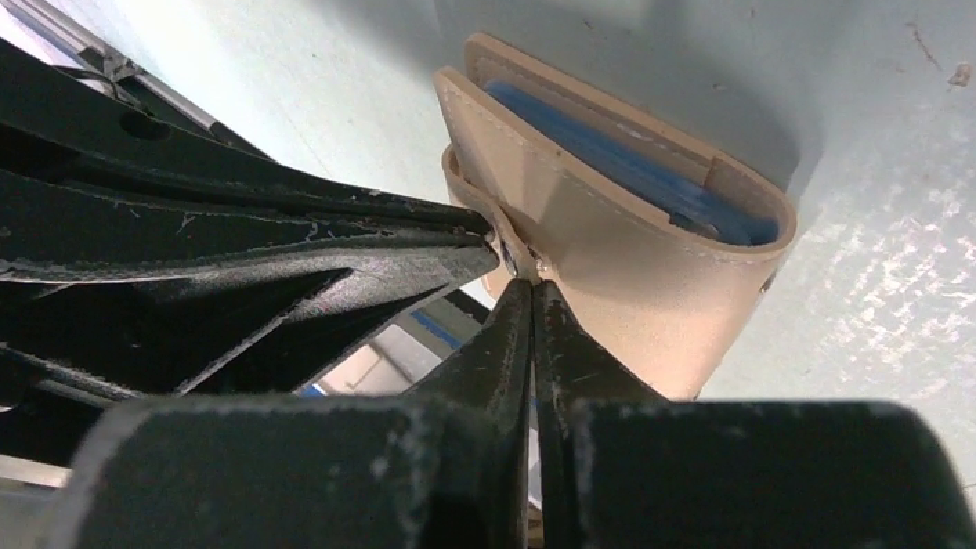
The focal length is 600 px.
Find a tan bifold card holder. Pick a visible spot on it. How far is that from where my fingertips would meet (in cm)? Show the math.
Where the fingertips would meet: pixel (533, 288), depth ≈ 14.9 cm
Tan bifold card holder: pixel (658, 285), depth ≈ 11.6 cm
Forward = object depth - fingertip depth = 11.6 - 14.9 = -3.3 cm
Right of the fingertips ≈ 2.5 cm
Down from the fingertips ≈ -0.4 cm
Straight-line distance = sqrt(forward^2 + right^2 + down^2) = sqrt((-3.3)^2 + 2.5^2 + (-0.4)^2) = 4.2 cm
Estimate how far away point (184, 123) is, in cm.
37.1
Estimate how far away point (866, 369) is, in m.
0.125
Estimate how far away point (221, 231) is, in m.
0.117
